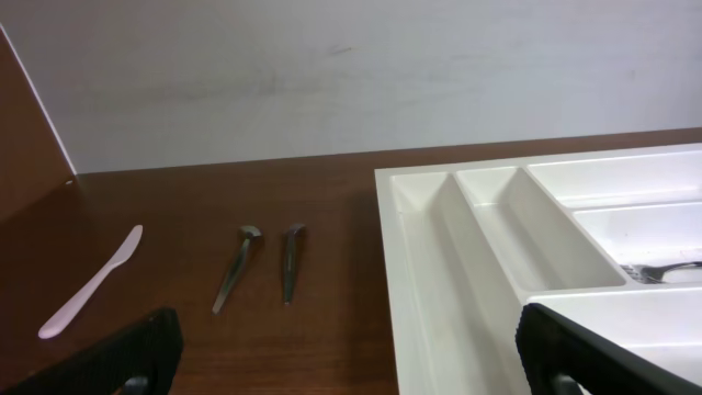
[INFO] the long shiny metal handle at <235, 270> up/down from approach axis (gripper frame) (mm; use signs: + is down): 163
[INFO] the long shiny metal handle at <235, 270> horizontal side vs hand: left
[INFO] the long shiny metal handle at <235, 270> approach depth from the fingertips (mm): 235
